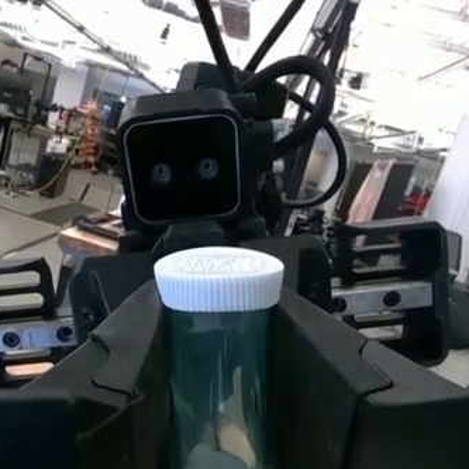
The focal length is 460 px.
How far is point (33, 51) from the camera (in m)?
5.429
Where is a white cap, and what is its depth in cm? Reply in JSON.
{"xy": [219, 278], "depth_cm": 8.8}
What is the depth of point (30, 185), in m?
5.370
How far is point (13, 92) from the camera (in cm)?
512.4
